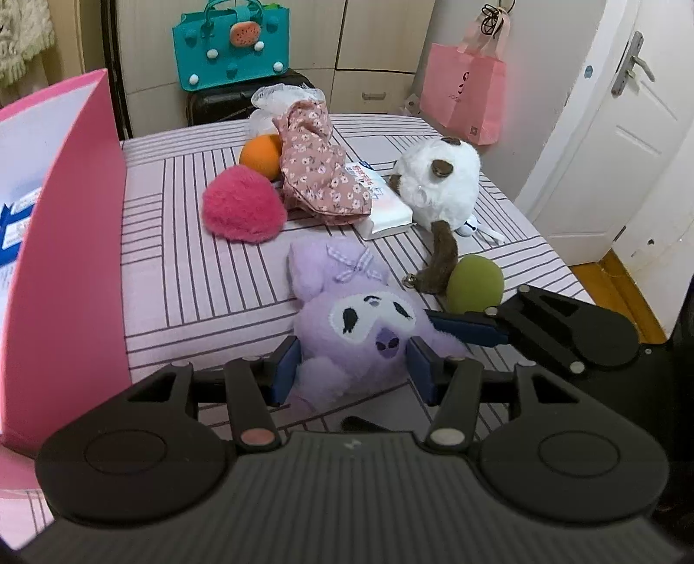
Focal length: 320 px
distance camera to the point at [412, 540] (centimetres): 3
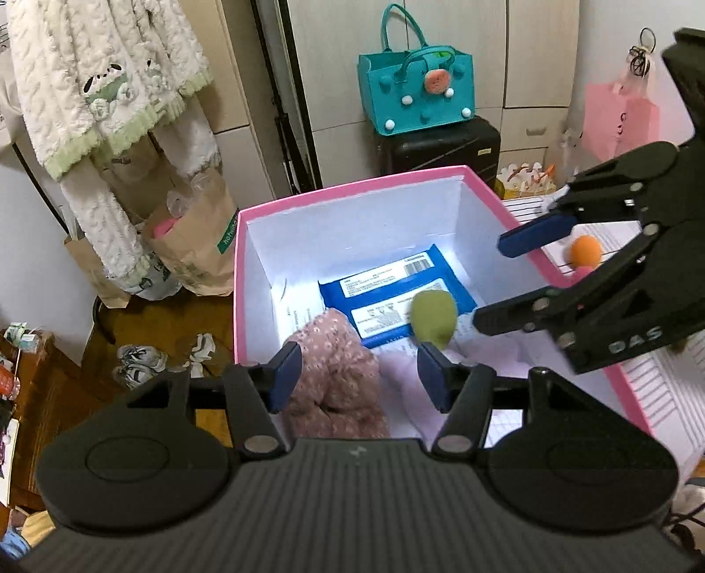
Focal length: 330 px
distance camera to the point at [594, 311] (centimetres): 10
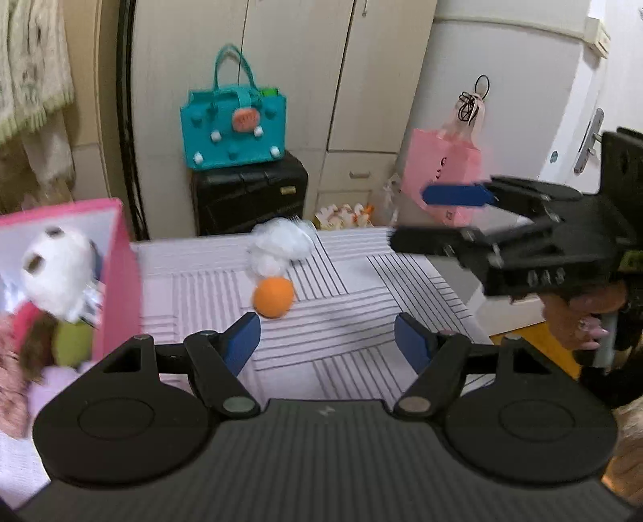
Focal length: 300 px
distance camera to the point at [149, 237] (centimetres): 104
